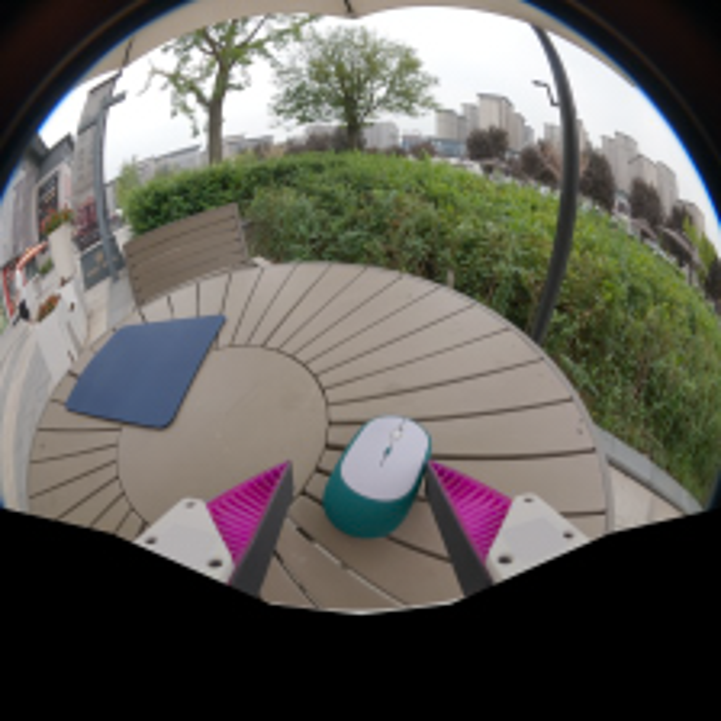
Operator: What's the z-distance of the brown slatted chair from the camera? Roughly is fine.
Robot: around 75 cm
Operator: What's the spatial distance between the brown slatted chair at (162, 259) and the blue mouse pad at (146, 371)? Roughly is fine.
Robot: around 72 cm
